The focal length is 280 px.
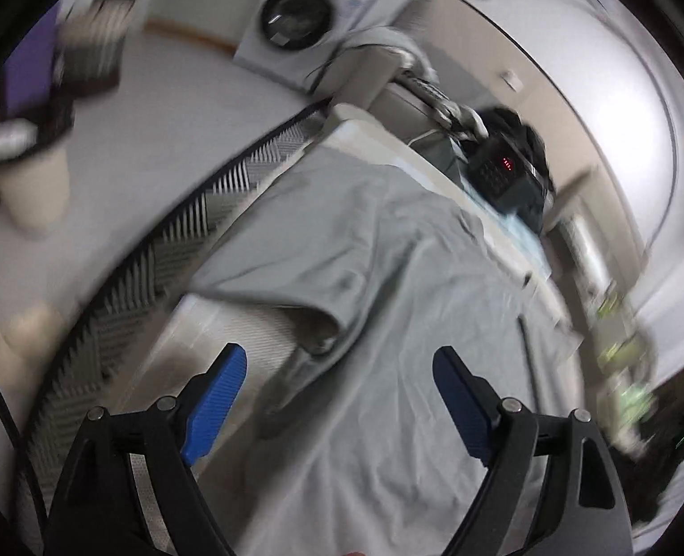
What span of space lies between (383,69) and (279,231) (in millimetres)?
1528

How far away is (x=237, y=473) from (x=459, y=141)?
62.96 inches

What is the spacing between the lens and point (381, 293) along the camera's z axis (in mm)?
236

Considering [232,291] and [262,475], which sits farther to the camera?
[232,291]

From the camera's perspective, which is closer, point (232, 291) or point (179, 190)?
point (232, 291)

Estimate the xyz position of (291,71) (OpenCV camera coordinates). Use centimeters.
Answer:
(-34.1, -141.4, 147.8)

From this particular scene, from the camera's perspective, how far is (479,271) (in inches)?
14.21

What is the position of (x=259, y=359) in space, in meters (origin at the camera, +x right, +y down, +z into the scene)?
(-0.052, 0.052, 0.165)

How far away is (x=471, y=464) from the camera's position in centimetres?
18.9

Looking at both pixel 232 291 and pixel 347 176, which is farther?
pixel 347 176

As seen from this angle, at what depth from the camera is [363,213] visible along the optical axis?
0.297 m

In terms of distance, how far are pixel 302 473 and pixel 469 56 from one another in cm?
255.6

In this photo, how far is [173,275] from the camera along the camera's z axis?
2.080 feet

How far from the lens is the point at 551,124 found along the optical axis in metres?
1.664

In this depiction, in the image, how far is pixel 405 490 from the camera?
5.99 inches

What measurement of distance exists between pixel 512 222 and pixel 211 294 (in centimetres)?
128.2

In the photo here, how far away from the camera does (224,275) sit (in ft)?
0.585

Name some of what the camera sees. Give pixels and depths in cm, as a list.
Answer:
- grey T-shirt (391, 270): 26.0 cm
- pale table (239, 318): 17.2 cm
